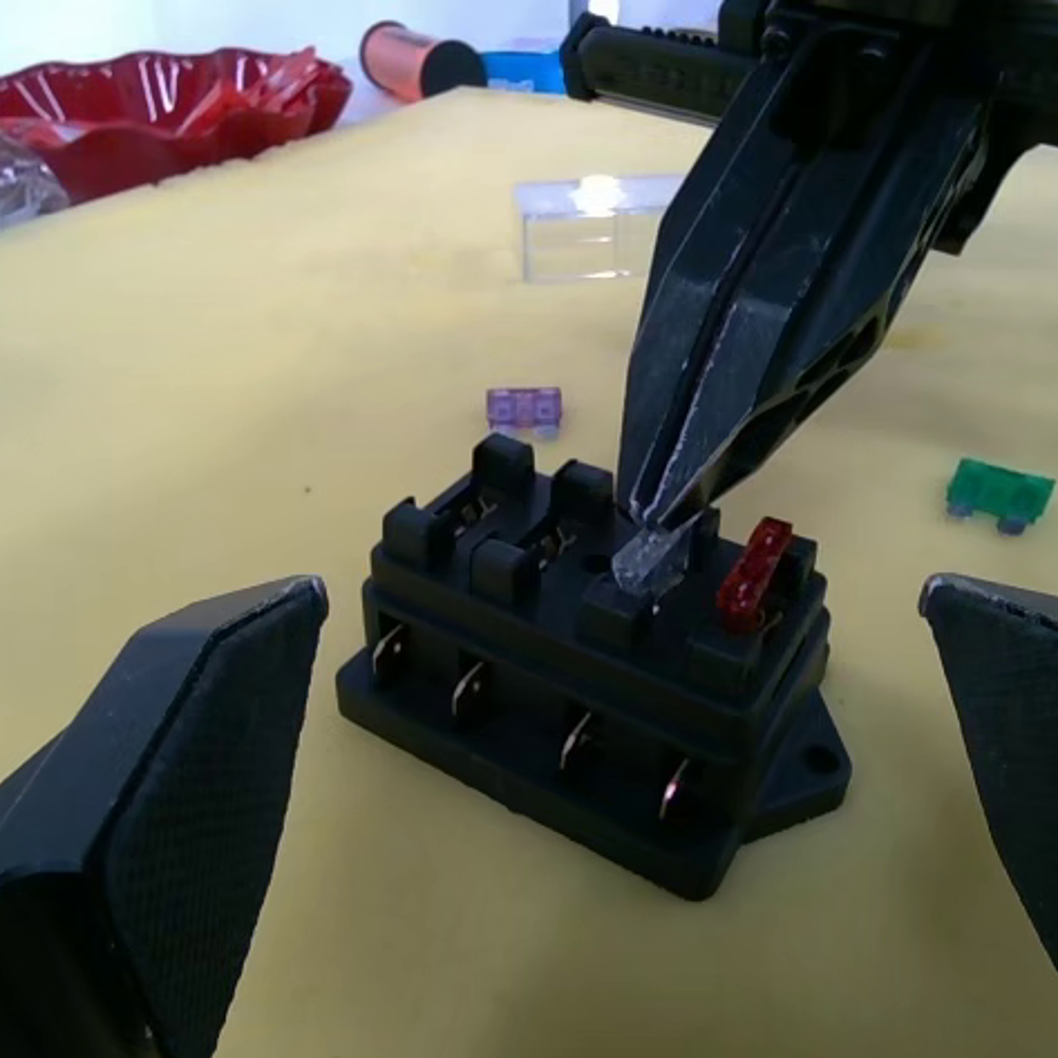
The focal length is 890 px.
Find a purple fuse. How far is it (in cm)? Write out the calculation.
Pixel: (513, 408)
Opposite edges: (488, 412), (562, 412)
Apparent size = 562 - 488 = 74 px
Real size: about 1.9 cm
Distance = focal length * real size / apparent size = 890 * 1.9 / 74 = 22.9 cm
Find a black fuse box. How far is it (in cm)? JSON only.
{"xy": [663, 737], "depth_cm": 11.5}
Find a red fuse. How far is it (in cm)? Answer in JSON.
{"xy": [743, 593], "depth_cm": 11.3}
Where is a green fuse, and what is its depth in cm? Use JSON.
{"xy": [1016, 497], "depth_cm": 18.3}
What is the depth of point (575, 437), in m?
0.218
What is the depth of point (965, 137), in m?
0.115
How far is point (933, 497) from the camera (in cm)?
19.2
